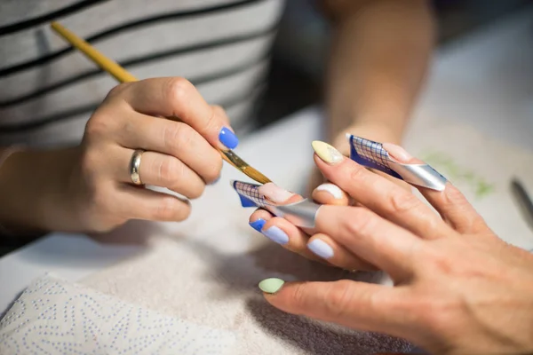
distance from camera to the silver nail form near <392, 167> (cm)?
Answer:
35 cm, roughly.
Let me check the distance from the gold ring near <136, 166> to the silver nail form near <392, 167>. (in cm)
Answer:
Estimated: 12 cm.
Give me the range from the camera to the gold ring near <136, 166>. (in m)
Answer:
0.35 m.
